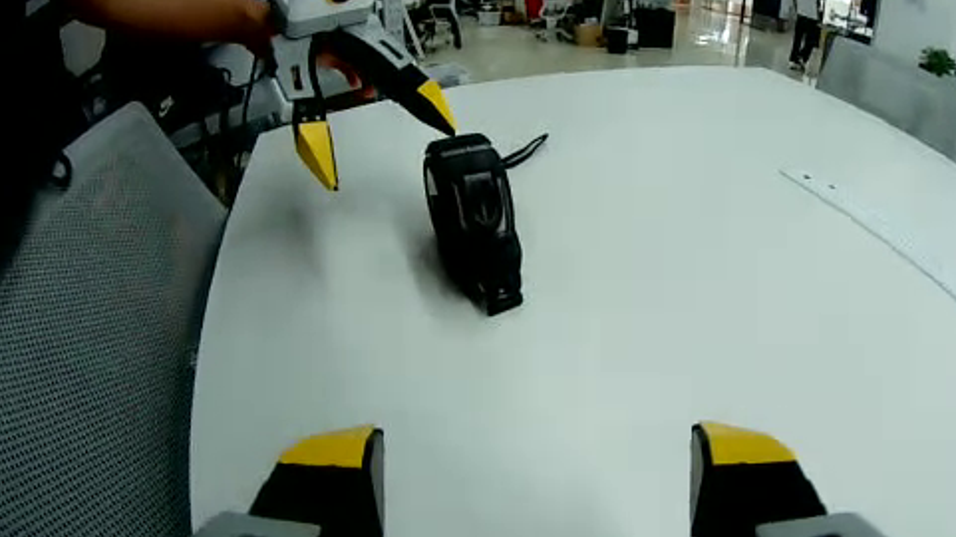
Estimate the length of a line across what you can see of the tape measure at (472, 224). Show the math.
True size ≈ 10.0 cm
Endpoints: (463, 291), (486, 135)
Size in the image = √((486 - 463)² + (291 - 135)²) = 158 px
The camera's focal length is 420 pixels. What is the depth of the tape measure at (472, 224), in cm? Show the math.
Distance from the camera = focal length · true size / size in the image = 420 · 10.0 / 158 = 26.6 cm
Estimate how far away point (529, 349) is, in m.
0.231
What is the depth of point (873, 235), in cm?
32.6
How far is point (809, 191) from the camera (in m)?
0.390
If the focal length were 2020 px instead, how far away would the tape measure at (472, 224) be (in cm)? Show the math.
Distance from the camera = focal length · true size / size in the image = 2020 · 10.0 / 158 = 127.8 cm
